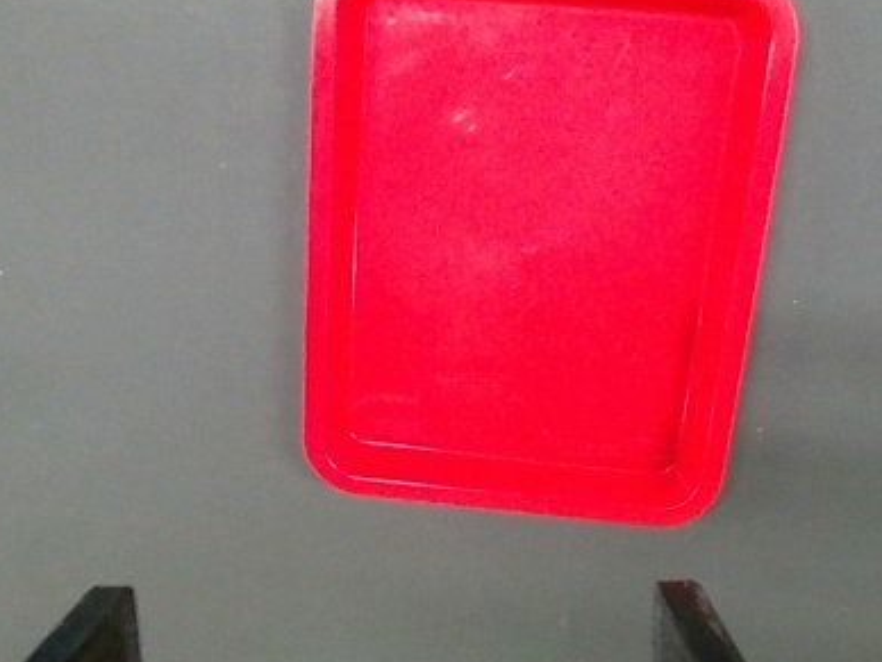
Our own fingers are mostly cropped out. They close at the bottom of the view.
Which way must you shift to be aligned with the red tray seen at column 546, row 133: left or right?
right
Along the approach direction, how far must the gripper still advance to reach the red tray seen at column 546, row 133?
~36.6 cm
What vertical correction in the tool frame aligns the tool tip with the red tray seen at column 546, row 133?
up 13.3 cm
